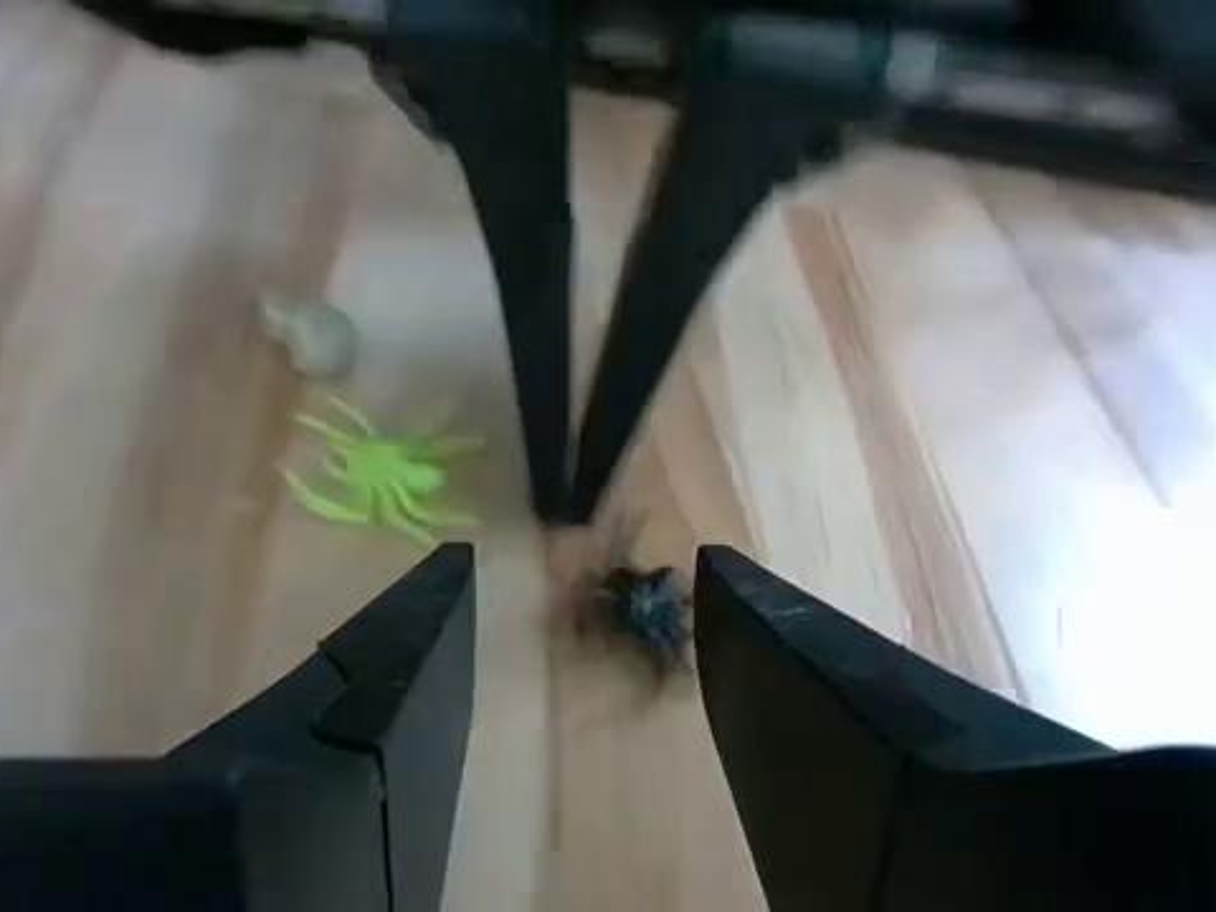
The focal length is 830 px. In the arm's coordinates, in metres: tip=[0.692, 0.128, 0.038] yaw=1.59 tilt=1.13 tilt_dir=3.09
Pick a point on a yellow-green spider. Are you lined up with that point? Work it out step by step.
Yellow-green spider: at (386, 469)
Where the gripper would land, going straight down: (567, 679)
Error right in the image ≈ -0.032 m
Error up in the image ≈ 0.036 m
Image right, in the arm's axes = (cos(yaw), sin(yaw)) = (cos(1.59), sin(1.59)) = (-0.019, 1.000)
Image up, in the arm's axes = (-sin(yaw), cos(yaw)) = (-1.000, -0.019)
Move = error right · image right + error up · image up = -0.032 · (-0.019, 1.000) + 0.036 · (-1.000, -0.019) = (-0.035, -0.033) m
Target = tip + move = (0.692, 0.128) + (-0.035, -0.033) = (0.657, 0.095) m
Distance to move = √((-0.035)² + (-0.033)²) = 0.048 m
Lined up (within 0.02 m)? 0.048 ≥ 0.02, so no
